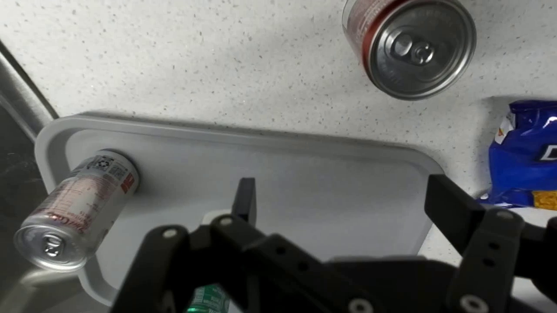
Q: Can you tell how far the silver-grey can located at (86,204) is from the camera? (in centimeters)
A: 26.1 cm
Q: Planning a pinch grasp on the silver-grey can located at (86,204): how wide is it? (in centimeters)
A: 5.6 cm
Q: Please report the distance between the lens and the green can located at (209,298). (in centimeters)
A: 31.7 cm
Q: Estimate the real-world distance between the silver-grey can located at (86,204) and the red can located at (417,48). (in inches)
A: 10.5 in
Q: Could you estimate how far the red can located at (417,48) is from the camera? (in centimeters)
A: 16.5 cm
